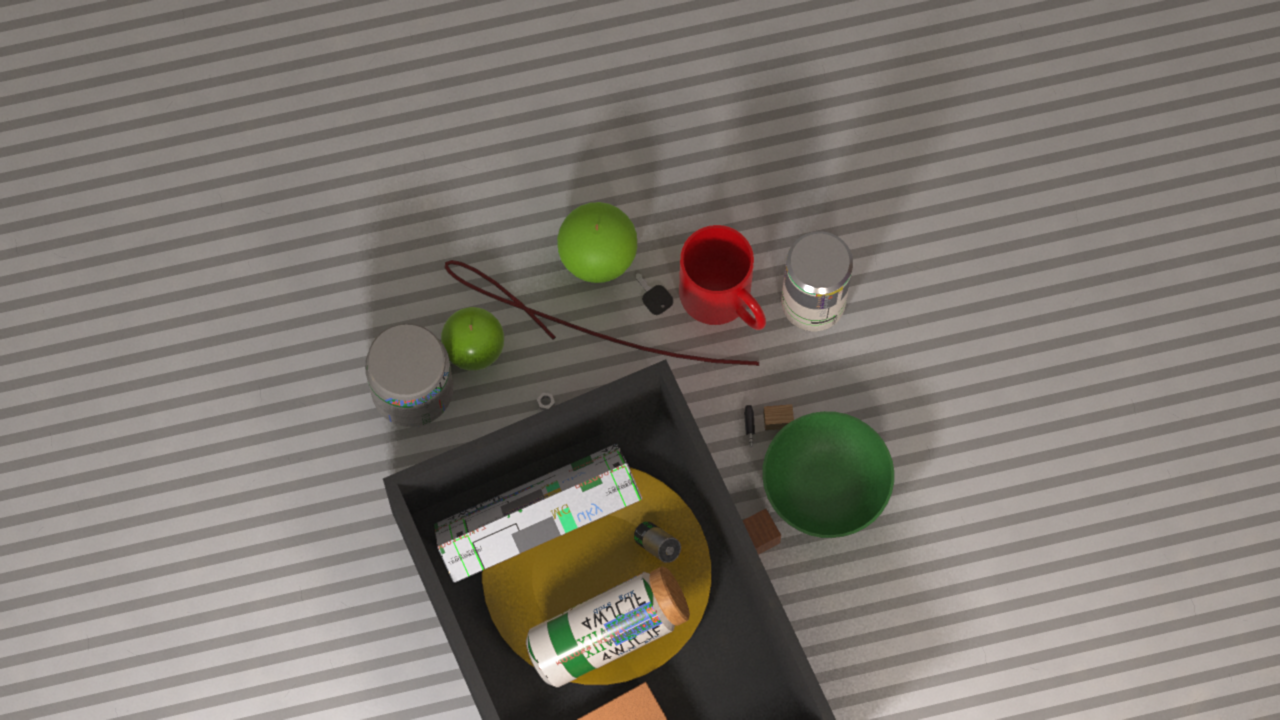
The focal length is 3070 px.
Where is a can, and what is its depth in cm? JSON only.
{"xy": [816, 281], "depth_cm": 302.2}
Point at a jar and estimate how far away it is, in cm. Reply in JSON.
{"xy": [607, 626], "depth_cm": 292.9}
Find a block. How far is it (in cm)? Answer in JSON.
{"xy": [777, 416], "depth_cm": 308.4}
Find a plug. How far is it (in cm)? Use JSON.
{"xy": [749, 423], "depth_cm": 309.3}
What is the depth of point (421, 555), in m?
2.935
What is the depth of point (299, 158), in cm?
319.5
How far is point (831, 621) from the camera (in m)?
3.038
